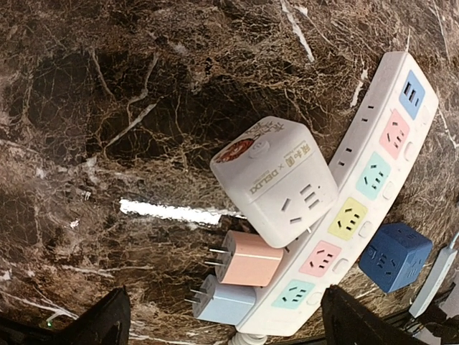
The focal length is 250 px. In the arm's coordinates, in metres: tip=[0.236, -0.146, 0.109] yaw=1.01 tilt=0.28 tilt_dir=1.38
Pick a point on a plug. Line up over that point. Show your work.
Plug: pixel (246, 261)
Going straight down, the gripper lands at: (193, 206)
Gap right in the image: about 0.033 m
Gap up in the image: about -0.039 m
Image right, in the arm's axes = (cos(yaw), sin(yaw)) = (cos(1.01), sin(1.01)) = (0.532, 0.847)
Image up, in the arm's axes = (-sin(yaw), cos(yaw)) = (-0.847, 0.532)
Move = gap right * image right + gap up * image up = 0.033 * (0.532, 0.847) + (-0.039) * (-0.847, 0.532) = (0.051, 0.007) m
Target = tip + move = (0.236, -0.146) + (0.051, 0.007) = (0.287, -0.139) m
Distance to move = sqrt(0.051^2 + 0.007^2) = 0.051 m
Already lined up (within 0.02 m)? 0.051 >= 0.02, so no
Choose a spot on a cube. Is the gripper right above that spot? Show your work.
Cube: pixel (392, 260)
Going straight down, the gripper lands at: (193, 206)
Gap right in the image: about 0.194 m
Gap up in the image: about -0.075 m
Image right, in the arm's axes = (cos(yaw), sin(yaw)) = (cos(1.01), sin(1.01)) = (0.532, 0.847)
Image up, in the arm's axes = (-sin(yaw), cos(yaw)) = (-0.847, 0.532)
Move = gap right * image right + gap up * image up = 0.194 * (0.532, 0.847) + (-0.075) * (-0.847, 0.532) = (0.167, 0.124) m
Target = tip + move = (0.236, -0.146) + (0.167, 0.124) = (0.403, -0.022) m
Distance to move = sqrt(0.167^2 + 0.124^2) = 0.208 m
Lined up (within 0.02 m)? 0.208 >= 0.02, so no
